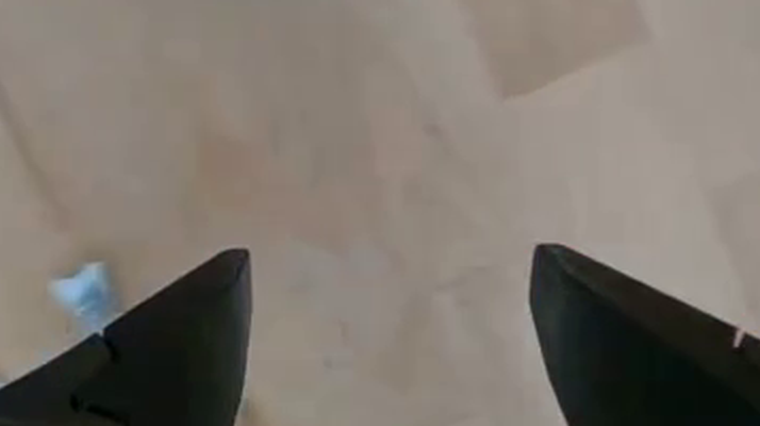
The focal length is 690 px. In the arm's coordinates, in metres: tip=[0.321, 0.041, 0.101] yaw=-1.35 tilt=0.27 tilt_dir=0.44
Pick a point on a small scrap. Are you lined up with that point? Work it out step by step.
Small scrap: pixel (81, 290)
Where the gripper would land: (377, 182)
Offset right in the picture ≈ -0.093 m
Offset up in the picture ≈ -0.035 m
Picture right, in the arm's axes = (cos(yaw), sin(yaw)) = (cos(-1.35), sin(-1.35)) = (0.219, -0.976)
Picture up, in the arm's axes = (-sin(yaw), cos(yaw)) = (0.976, 0.219)
Move = offset right × picture right + offset up × picture up = -0.093 × (0.219, -0.976) + (-0.035) × (0.976, 0.219) = (-0.055, 0.083) m
Goal = tip + move = (0.321, 0.041) + (-0.055, 0.083) = (0.266, 0.124) m
Length of the move = √((-0.055)² + 0.083²) = 0.100 m
Lined up (within 0.02 m)? 0.100 ≥ 0.02, so no
